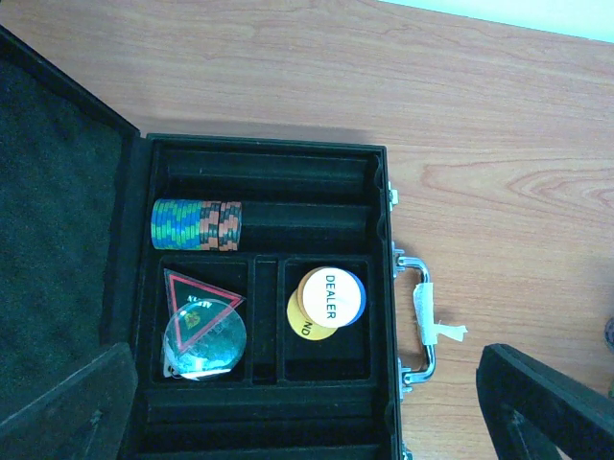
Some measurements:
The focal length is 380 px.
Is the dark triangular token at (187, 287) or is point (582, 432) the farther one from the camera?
The dark triangular token at (187, 287) lies farther out.

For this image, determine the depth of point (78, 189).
25.3 centimetres, roughly.

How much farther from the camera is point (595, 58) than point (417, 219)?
My estimate is 7.3 centimetres.

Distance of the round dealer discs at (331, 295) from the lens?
It's roughly 30.0 centimetres from the lens.

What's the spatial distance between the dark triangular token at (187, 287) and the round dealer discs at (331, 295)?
Somewhere around 11.5 centimetres.

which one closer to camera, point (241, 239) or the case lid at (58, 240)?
The case lid at (58, 240) is nearer.

